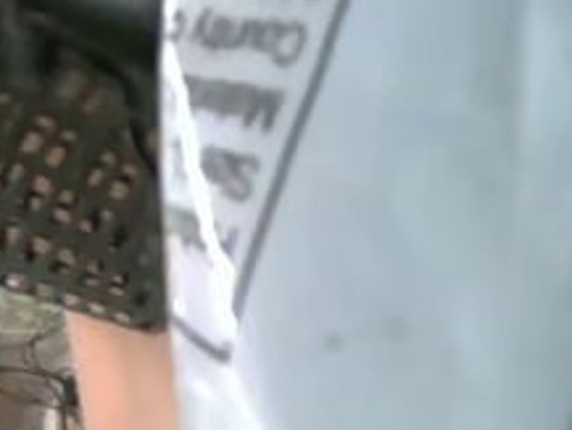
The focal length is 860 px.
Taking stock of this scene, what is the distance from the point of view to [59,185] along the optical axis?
0.558 meters

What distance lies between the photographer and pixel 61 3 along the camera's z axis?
10.60 inches

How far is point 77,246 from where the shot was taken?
590 mm

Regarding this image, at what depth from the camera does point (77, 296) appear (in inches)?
24.21

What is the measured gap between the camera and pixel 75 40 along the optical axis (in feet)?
0.915

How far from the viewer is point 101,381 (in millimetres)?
790

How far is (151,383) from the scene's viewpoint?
2.351 feet

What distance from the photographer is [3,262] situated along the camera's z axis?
1.891ft

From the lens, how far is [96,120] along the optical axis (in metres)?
0.542
